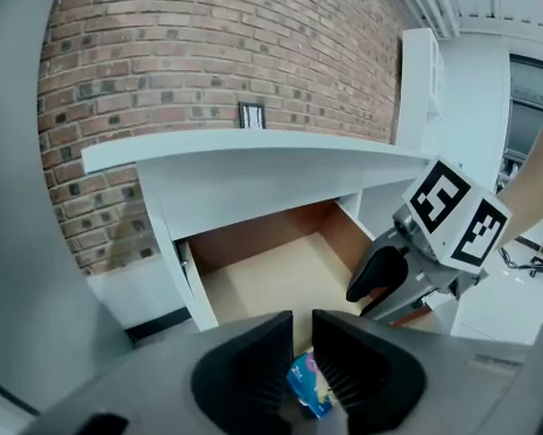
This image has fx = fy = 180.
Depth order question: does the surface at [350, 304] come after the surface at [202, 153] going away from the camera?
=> yes
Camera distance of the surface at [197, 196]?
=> 16.1 centimeters
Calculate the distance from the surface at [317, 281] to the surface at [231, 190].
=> 25.1 centimeters
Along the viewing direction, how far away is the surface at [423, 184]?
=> 12.9 centimeters
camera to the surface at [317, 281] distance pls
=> 32.6 centimeters
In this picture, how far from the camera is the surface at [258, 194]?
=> 19.7 centimeters
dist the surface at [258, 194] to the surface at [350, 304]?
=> 27.9 centimeters
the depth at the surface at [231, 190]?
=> 17.7 centimeters
